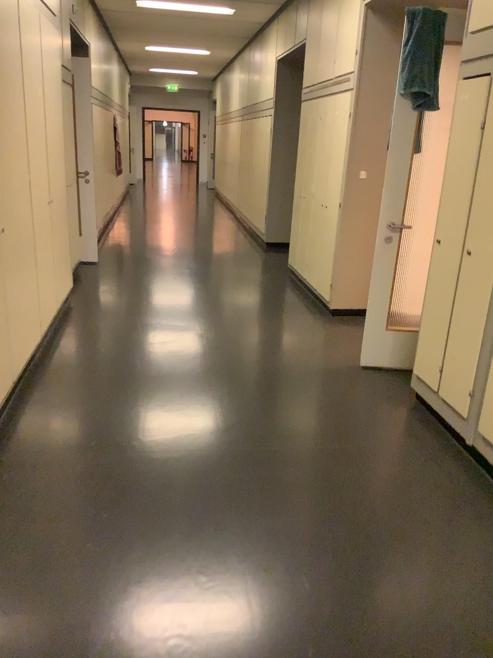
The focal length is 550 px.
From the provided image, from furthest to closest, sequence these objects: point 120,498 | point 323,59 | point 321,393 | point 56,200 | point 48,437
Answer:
1. point 323,59
2. point 56,200
3. point 321,393
4. point 48,437
5. point 120,498

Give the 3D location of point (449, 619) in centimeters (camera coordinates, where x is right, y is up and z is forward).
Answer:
(66, -96, 177)

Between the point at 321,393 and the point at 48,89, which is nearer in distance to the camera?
the point at 321,393

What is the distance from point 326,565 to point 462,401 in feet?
3.76

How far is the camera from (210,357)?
3.74m

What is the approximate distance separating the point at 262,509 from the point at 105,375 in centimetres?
153

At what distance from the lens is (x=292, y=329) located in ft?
14.3

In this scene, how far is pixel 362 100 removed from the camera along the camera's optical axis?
4.32 metres

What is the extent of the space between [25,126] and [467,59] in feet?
7.66

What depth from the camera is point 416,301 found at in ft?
14.8

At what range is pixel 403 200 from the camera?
11.4ft

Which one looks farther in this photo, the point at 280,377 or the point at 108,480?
the point at 280,377

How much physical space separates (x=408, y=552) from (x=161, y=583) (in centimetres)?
92

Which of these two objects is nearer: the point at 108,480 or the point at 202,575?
the point at 202,575

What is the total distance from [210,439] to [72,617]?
3.78 feet

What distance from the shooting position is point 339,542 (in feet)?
6.83

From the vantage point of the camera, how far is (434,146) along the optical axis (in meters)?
3.37

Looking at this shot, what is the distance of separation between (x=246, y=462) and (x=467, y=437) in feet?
3.53

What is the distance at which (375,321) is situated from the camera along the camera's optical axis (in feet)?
11.8

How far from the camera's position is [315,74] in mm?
4906

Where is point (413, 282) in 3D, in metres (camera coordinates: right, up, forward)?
(1.41, 0.33, 4.58)

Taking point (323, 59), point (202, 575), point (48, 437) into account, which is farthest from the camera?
point (323, 59)

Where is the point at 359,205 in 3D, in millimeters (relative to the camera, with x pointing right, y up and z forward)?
(952, 969, 4562)
